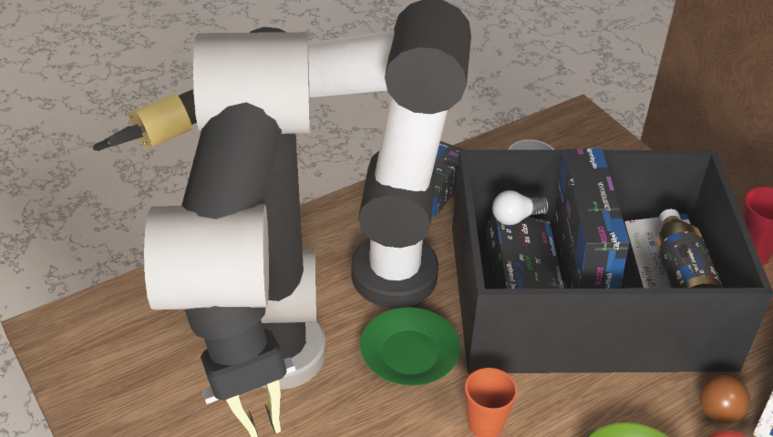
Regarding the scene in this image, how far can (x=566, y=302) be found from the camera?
1403 mm

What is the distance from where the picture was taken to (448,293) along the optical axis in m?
1.615

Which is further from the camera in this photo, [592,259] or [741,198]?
[741,198]

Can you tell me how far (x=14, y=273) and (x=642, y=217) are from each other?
70.09 inches

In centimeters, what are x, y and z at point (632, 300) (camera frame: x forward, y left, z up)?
(140.4, -33.1, -11.1)

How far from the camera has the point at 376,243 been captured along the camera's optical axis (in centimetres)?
154.8

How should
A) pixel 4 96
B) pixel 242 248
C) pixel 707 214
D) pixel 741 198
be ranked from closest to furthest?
pixel 242 248, pixel 707 214, pixel 741 198, pixel 4 96

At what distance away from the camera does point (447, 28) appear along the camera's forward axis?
130.8 centimetres

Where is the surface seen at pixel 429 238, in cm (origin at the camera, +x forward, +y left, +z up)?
(170.3, -7.1, -3.2)

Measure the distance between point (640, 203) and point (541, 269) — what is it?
26.5 cm

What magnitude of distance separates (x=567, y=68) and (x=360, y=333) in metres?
2.187

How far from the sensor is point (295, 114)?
1001mm

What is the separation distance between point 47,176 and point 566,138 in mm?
1761

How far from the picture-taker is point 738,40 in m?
1.895

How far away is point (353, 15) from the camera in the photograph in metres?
3.724

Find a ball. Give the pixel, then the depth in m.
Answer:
(725, 399), 1.410 m

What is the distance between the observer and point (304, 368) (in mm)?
1460

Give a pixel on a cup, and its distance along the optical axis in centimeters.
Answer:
(489, 395), 143.7 centimeters

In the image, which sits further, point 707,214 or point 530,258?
point 707,214
